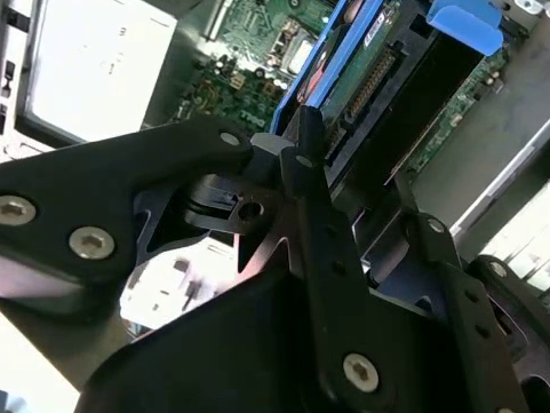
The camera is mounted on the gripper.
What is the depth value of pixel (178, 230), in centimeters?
10.6
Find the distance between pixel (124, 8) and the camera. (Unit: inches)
10.8
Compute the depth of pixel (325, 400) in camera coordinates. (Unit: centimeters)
6.2
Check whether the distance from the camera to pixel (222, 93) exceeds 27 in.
no
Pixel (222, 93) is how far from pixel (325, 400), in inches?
16.3
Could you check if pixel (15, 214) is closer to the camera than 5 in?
yes
